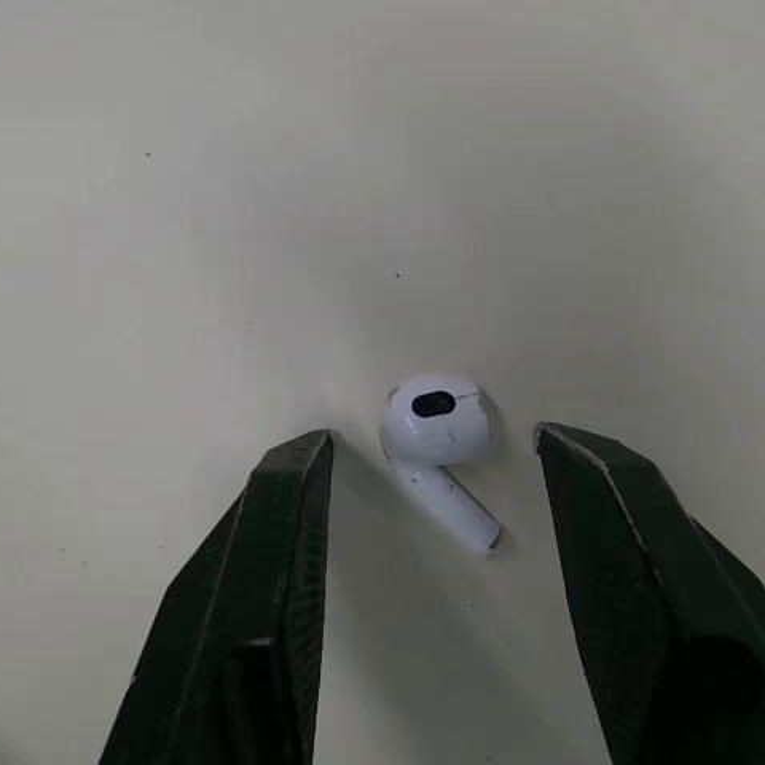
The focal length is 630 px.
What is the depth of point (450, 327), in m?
0.101
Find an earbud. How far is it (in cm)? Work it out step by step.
Position in the image: (435, 423)
Edges: (429, 374), (446, 530)
Size in pixels = sqrt((446 - 429)**2 + (530 - 374)**2) = 157 px
True size ~ 2.5 cm
Distance = focal length * true size / size in pixels = 630 * 2.5 / 157 = 10.0 cm
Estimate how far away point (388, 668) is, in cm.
10.2
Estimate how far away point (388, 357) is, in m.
0.102
